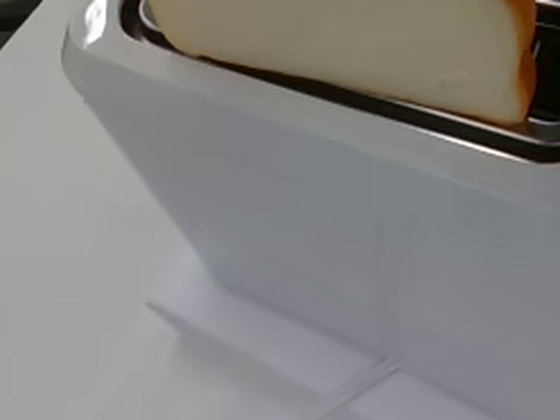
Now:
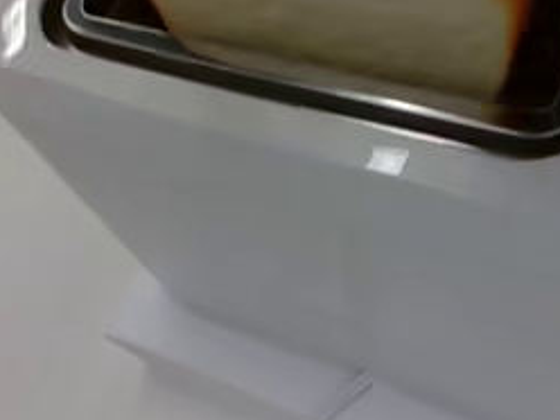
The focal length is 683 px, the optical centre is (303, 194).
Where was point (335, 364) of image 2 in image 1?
[357, 349]
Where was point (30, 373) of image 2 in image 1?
[75, 335]
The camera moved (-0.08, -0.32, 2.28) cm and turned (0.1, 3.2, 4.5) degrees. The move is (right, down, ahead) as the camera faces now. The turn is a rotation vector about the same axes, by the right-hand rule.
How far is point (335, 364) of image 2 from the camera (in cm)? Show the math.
Match in image 1: (357, 349)
Lens distortion: small
With the camera's turn undone = (357, 349) rotated by (-0.1, -3.2, -4.5) degrees = (331, 347)
Parallax in y = 347 - 364 = -17 px
Pixels from centre = 347 - 194 = 153 px
Depth = (focal length * move down - pixels from centre * move ahead) / parallax = (683 * (-0.32) - 153 * 2.28) / (-17) = (-218.56 - 348.84) / (-17) = -567.4 / (-17) = 33.4 cm
